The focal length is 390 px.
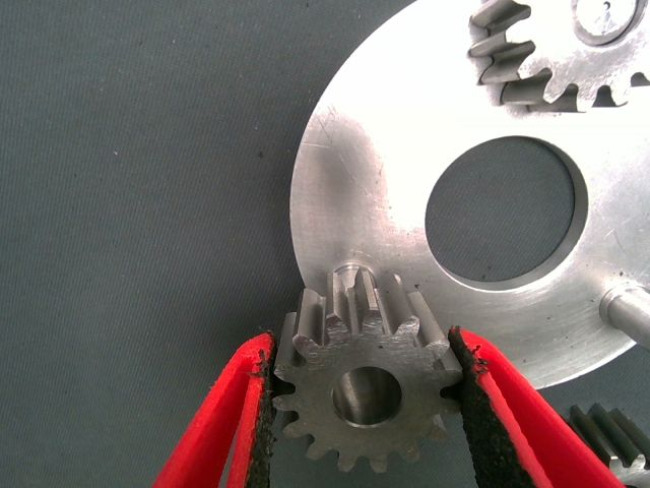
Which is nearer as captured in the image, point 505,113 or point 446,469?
point 505,113

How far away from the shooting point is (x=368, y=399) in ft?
0.296

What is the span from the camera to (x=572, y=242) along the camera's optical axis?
129mm

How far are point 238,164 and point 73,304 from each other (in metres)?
0.087

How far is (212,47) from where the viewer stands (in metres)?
0.119

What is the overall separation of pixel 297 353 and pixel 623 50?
0.317 ft

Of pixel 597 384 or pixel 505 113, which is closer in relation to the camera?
pixel 505 113

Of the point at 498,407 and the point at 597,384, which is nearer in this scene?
the point at 498,407

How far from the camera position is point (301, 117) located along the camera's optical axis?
0.405 ft

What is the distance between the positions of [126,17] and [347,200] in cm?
8.7

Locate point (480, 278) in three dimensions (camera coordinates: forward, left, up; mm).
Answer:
(139, -54, -9)

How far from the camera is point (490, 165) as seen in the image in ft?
0.411

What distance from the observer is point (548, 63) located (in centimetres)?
8.5

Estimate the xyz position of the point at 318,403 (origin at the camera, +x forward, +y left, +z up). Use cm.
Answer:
(8.5, 0.2, -3.3)

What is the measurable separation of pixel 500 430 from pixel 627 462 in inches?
4.38

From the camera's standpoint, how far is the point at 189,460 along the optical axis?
0.201ft

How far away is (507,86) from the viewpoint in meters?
0.109

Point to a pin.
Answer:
[350,273]
